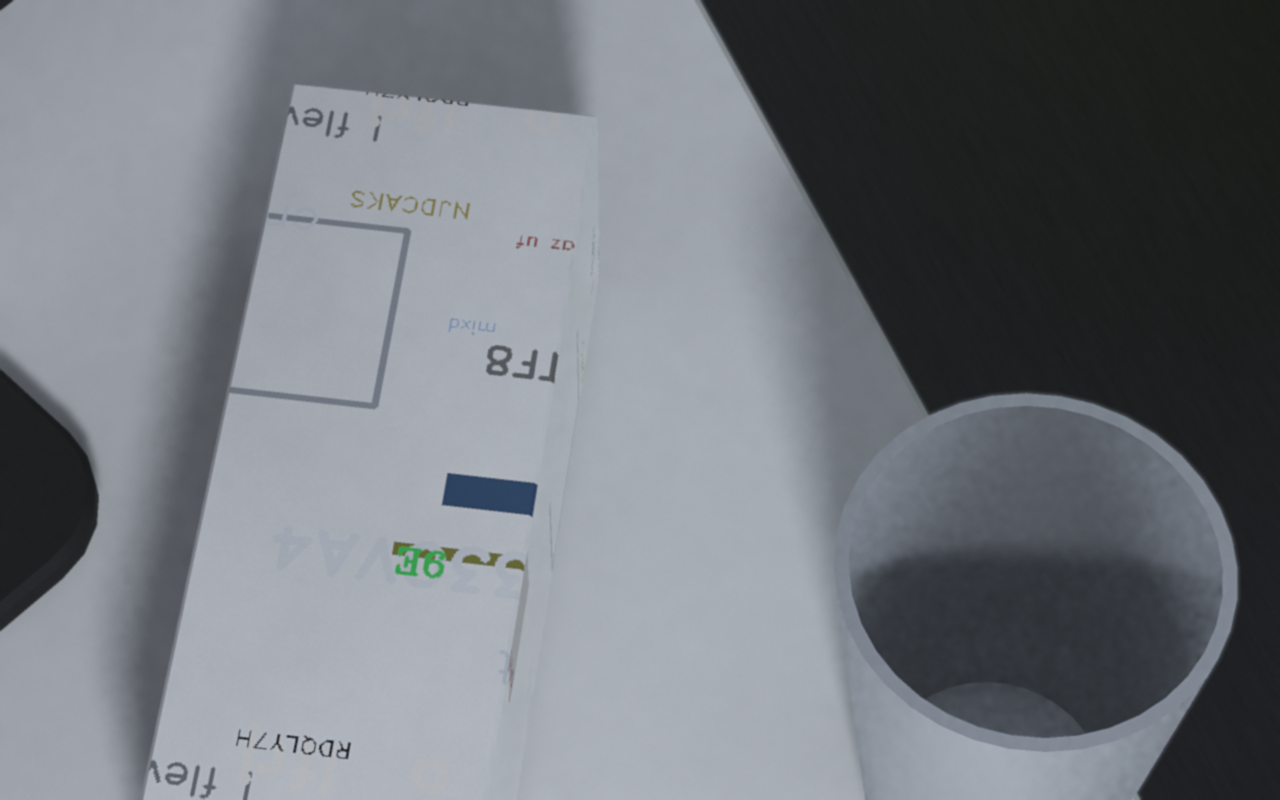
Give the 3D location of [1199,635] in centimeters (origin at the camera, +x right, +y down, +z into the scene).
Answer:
(11.5, 4.8, 76.8)

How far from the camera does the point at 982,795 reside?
0.765 metres

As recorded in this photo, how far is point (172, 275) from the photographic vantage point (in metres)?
0.918

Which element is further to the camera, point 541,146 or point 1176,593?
point 541,146

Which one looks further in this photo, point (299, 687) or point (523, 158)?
point (523, 158)

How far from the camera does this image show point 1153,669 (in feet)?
2.642

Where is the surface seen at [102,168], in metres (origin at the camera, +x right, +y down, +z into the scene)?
(-0.134, -0.058, 0.934)

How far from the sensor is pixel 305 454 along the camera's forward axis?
0.812 metres

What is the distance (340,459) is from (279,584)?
33 mm

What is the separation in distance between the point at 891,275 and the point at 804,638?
809 mm

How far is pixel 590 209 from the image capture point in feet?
2.848

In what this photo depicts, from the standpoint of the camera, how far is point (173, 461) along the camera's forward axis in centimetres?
89.2

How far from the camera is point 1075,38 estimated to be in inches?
68.18

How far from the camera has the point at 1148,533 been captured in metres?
0.788

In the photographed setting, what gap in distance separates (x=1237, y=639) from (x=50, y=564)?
811 millimetres

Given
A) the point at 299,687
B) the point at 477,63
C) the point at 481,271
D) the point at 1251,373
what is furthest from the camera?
the point at 1251,373

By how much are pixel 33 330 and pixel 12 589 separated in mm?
77
